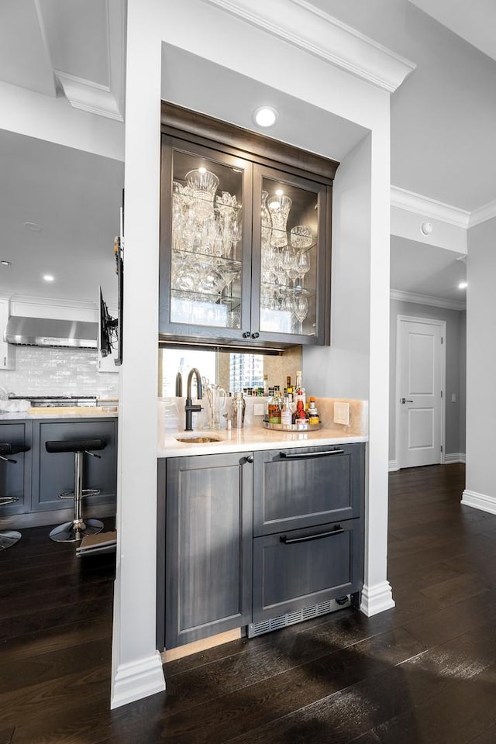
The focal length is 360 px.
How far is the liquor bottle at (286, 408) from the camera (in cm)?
213.3
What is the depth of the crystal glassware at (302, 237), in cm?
222.1
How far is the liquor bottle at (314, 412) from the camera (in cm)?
218.0
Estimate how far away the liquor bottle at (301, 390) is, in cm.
218.9
